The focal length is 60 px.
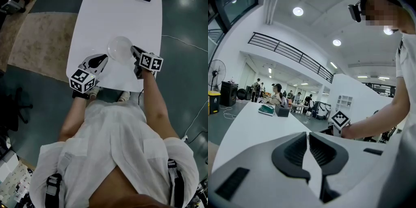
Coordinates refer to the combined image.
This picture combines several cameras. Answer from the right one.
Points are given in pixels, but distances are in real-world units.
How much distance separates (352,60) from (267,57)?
272.82 inches

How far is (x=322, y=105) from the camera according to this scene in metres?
3.747

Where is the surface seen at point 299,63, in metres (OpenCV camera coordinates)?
(-0.694, -2.287, 3.025)

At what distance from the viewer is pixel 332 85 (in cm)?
471.6

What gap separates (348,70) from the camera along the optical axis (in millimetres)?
6118

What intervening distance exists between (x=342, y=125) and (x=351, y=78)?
4651 mm

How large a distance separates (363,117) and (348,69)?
5.973 metres

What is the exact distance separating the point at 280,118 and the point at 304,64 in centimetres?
387.1

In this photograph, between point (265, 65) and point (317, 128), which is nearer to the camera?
point (317, 128)

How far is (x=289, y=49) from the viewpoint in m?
2.558

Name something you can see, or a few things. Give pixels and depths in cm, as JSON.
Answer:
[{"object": "dark box", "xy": [281, 111], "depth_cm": 61.2}]

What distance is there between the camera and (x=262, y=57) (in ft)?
6.409

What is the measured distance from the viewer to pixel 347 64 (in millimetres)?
5691

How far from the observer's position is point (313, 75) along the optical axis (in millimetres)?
3768

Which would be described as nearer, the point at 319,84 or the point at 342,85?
the point at 342,85

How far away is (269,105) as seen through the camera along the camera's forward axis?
0.580 meters

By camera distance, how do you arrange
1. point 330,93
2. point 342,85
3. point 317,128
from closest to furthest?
point 317,128 → point 342,85 → point 330,93

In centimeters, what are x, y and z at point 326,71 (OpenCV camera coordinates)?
(125.5, -274.2, 481.3)
